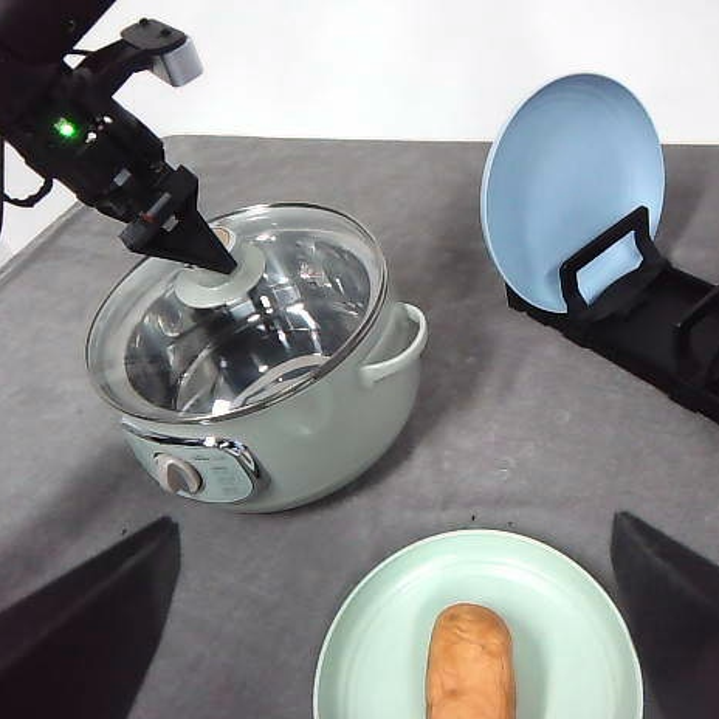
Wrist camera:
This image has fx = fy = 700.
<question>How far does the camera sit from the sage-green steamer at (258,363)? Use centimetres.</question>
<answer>64.8 cm.</answer>
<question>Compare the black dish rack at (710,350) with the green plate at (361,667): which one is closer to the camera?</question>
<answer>The green plate.</answer>
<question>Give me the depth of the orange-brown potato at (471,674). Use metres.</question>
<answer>0.404 m.</answer>
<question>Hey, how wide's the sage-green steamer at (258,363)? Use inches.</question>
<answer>9.0 in.</answer>
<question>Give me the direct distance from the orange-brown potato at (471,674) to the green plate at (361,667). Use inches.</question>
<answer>3.7 in.</answer>
